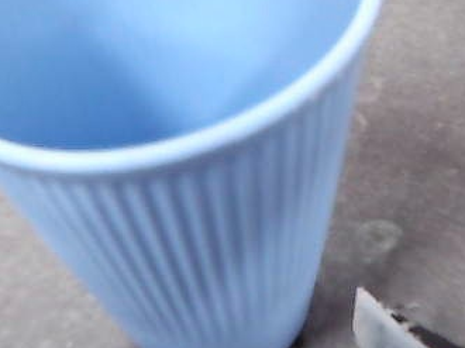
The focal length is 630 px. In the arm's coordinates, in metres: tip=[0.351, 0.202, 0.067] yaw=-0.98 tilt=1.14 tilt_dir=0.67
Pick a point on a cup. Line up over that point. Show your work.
Cup: pixel (144, 61)
Going straight down, the gripper lands at: (144, 316)
Offset right in the picture: about 0.003 m
Offset up in the picture: about 0.055 m
Picture right, in the arm's axes = (cos(yaw), sin(yaw)) = (cos(-0.98), sin(-0.98)) = (0.557, -0.830)
Picture up, in the arm's axes = (-sin(yaw), cos(yaw)) = (0.830, 0.557)
Move = offset right * picture right + offset up * picture up = 0.003 * (0.557, -0.830) + 0.055 * (0.830, 0.557) = (0.047, 0.028) m
Goal = tip + move = (0.351, 0.202) + (0.047, 0.028) = (0.398, 0.230) m
Length of the move = sqrt(0.047^2 + 0.028^2) = 0.055 m
Lined up to begin with (within 0.02 m)? 0.055 >= 0.02, so no
